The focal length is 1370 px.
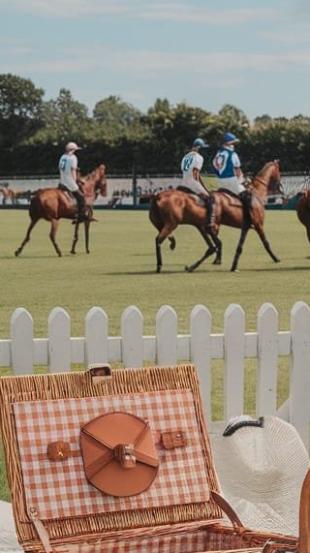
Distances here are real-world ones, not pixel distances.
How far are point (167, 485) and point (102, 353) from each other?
101 cm

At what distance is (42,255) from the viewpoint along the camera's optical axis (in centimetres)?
2920

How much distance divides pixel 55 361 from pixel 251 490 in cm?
95

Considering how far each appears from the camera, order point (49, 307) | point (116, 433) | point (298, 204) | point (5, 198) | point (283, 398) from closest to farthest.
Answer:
point (116, 433), point (283, 398), point (49, 307), point (298, 204), point (5, 198)

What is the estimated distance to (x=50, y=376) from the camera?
4618mm

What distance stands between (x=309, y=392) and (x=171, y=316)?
70 centimetres

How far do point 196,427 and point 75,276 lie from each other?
1806 centimetres

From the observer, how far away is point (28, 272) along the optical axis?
23981mm

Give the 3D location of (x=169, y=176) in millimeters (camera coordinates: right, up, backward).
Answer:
(760, 5305, -73644)

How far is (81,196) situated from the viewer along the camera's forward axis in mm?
31046

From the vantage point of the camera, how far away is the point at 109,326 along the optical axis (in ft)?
56.3

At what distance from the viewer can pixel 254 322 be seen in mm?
15939

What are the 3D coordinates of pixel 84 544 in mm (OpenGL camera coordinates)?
(-232, -884, -4508)

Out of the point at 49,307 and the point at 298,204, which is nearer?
the point at 49,307

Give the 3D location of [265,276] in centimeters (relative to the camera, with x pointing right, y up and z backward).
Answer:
(186, 0, -2306)

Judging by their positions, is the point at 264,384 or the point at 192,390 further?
the point at 264,384

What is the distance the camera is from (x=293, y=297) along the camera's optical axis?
750 inches

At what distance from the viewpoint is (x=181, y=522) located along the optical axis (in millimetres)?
4683

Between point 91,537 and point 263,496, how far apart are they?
1.21 meters

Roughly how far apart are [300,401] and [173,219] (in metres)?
20.0

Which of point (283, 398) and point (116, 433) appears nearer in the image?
point (116, 433)

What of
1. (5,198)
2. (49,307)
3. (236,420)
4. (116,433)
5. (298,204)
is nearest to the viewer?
(116,433)

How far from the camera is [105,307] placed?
17.8 m
